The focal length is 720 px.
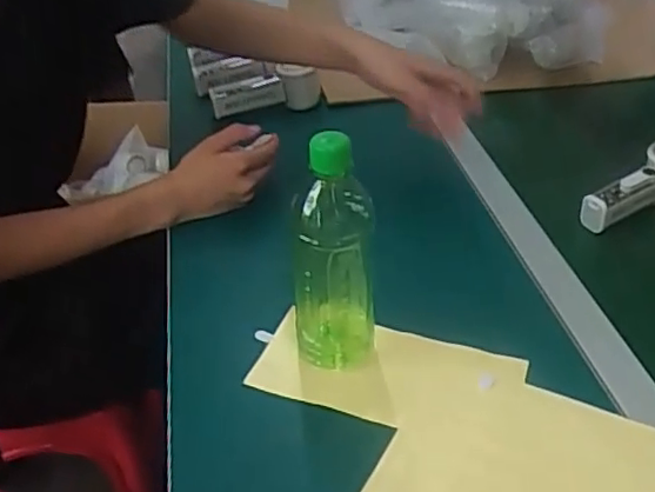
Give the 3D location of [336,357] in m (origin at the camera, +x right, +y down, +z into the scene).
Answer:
(0.008, 0.093, 0.604)

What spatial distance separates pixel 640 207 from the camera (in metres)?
0.785

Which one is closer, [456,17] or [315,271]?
[315,271]

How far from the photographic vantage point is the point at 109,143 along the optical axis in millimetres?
1623

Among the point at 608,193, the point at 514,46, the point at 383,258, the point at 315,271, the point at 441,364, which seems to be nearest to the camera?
the point at 315,271

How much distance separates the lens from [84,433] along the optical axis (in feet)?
3.420

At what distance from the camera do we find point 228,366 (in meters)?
0.620

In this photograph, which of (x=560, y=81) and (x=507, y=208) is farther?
(x=560, y=81)

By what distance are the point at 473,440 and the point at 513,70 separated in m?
0.679

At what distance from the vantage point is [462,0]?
3.561ft

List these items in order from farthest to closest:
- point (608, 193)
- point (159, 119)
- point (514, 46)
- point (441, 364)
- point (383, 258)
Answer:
point (159, 119) → point (514, 46) → point (383, 258) → point (608, 193) → point (441, 364)

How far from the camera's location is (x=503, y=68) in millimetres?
1062

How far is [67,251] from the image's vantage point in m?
0.753

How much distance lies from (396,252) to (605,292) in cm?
23.9

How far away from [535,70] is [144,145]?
81.5 cm

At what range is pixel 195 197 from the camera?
2.525ft

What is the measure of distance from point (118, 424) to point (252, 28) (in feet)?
1.917

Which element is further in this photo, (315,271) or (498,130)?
(498,130)

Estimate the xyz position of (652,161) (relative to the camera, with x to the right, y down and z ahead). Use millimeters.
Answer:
(356, -92, 792)

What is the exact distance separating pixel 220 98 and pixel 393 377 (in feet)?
1.658

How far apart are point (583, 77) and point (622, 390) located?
0.614 m

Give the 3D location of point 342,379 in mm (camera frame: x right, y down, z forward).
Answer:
(13, 110, 598)

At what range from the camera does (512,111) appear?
1124 millimetres
